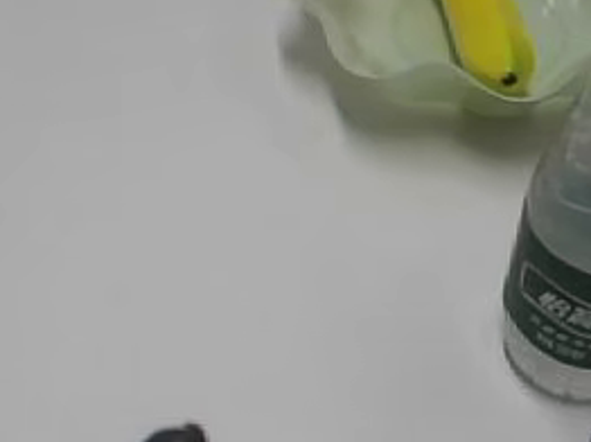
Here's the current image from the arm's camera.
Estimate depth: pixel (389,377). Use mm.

Close to 421 mm.

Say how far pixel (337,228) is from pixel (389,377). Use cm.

I get 7.9 cm.

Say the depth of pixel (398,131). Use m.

Roughly 0.514 m from the viewpoint.

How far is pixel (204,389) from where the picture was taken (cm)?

Around 41.9 cm.

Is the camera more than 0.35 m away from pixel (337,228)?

yep

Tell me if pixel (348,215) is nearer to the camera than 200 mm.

nope

